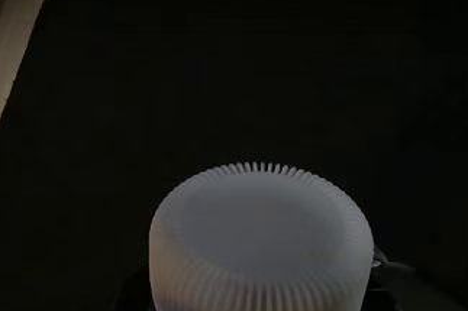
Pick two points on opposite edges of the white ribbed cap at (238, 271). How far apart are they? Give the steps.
True size ≈ 2.7 cm
Edge pixels: (149, 271), (368, 271)
Apparent size = 368 - 149 = 219 px
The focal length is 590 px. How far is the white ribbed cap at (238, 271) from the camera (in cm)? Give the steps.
Depth = focal length * true size / apparent size = 590 * 2.7 / 219 = 7.3 cm
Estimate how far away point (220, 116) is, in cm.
56.9
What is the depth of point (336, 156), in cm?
57.0
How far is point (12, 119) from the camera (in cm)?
56.5
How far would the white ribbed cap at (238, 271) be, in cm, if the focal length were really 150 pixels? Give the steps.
Depth = focal length * true size / apparent size = 150 * 2.7 / 219 = 1.8 cm
